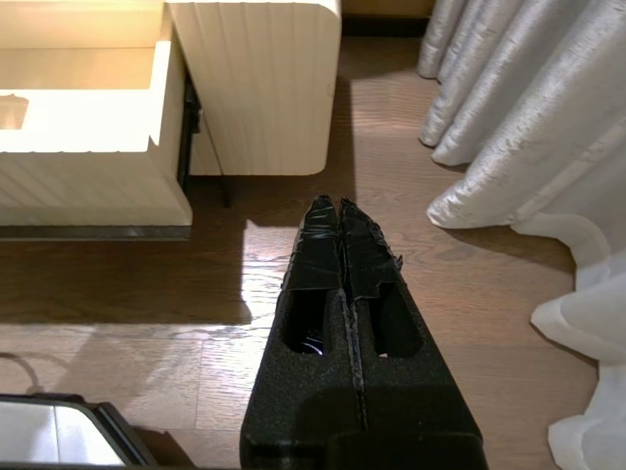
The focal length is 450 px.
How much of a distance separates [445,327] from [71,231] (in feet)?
1.691

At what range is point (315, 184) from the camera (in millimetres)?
756

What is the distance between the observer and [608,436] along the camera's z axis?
54.3 centimetres

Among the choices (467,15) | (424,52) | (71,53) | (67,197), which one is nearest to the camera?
(67,197)

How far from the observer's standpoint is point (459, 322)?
0.673m

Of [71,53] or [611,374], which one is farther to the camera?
[611,374]

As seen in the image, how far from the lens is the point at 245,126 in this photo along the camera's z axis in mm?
528

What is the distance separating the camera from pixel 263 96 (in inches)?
18.76

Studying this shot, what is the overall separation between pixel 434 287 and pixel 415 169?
204 millimetres

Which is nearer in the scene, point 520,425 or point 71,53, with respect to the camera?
point 71,53

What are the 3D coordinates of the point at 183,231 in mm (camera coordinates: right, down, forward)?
(-132, -4, 454)

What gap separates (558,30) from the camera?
486 mm

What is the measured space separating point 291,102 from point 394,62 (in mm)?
435

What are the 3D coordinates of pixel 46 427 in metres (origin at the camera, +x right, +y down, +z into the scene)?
(-0.257, 0.185, 0.415)

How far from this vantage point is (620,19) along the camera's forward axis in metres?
0.353

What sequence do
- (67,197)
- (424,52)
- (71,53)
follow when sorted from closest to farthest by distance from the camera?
1. (67,197)
2. (71,53)
3. (424,52)

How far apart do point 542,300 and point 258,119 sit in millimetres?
500

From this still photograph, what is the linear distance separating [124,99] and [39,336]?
40.5cm

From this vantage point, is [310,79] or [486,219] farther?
[486,219]

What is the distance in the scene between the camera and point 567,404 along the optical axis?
2.098ft

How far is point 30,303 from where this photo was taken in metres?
0.664

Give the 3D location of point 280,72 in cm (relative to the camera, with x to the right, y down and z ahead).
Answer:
(-3.3, -16.0, 44.2)

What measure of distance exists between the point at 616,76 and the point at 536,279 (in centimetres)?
37.2
